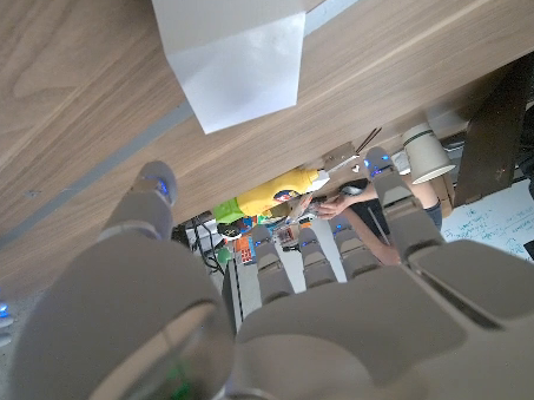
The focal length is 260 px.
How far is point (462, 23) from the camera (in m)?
0.259
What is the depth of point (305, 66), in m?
0.248
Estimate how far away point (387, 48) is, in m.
0.261
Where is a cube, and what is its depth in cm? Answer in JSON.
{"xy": [231, 57], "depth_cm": 12.4}
